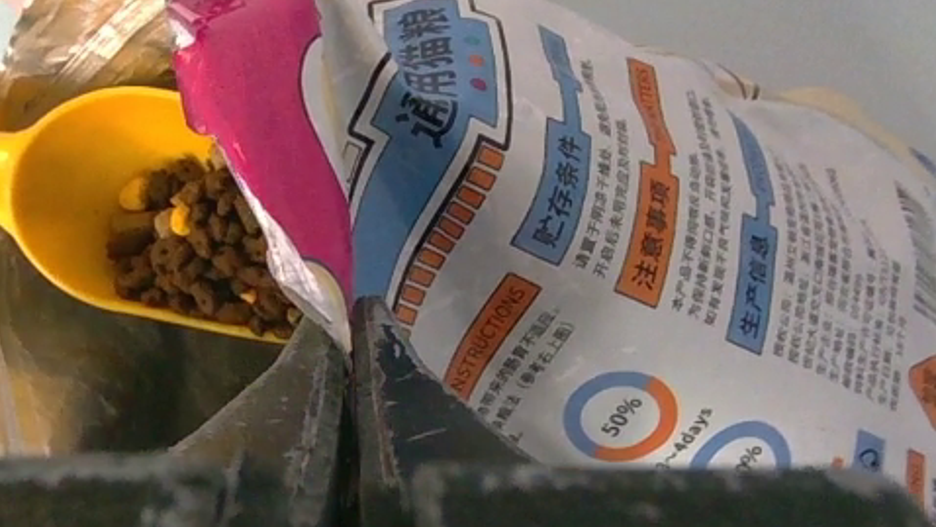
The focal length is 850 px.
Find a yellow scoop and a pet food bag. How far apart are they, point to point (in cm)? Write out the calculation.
Yellow scoop: at (36, 177), depth: about 21.2 cm
Pet food bag: at (676, 265), depth: about 19.0 cm
Difference across the image: about 15.4 cm
Depth difference = 21.2 - 19.0 = 2.2 cm
Distance = sqrt(difference across the image^2 + depth difference^2) = sqrt(15.4^2 + 2.2^2) = 15.6 cm
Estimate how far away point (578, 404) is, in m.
0.182
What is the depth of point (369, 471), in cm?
7.7
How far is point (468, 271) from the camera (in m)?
0.174
